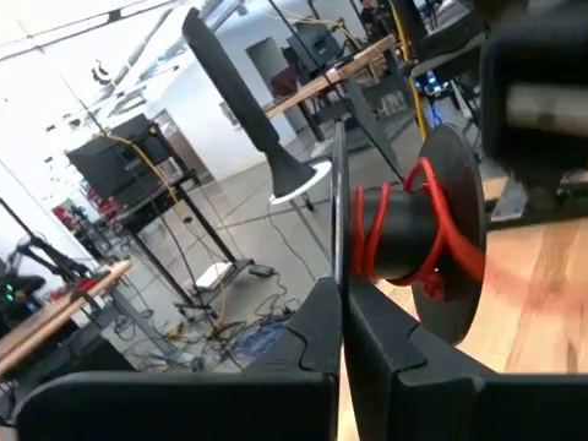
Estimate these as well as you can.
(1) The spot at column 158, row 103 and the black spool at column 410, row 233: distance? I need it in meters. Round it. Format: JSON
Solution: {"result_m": 5.63}
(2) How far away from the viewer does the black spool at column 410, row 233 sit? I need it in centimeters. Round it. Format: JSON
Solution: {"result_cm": 13}
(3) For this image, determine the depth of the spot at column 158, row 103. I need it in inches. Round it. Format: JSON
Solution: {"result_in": 206}
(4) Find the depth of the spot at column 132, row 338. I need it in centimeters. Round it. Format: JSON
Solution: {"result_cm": 268}
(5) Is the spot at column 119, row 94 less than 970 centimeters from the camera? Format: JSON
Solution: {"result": true}
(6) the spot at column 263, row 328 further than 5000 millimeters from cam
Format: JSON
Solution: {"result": false}
